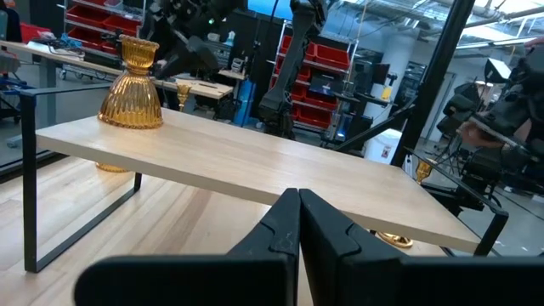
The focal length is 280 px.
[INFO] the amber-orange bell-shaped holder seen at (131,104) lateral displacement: 162 mm to the left.
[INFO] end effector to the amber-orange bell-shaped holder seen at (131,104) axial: 194 mm.
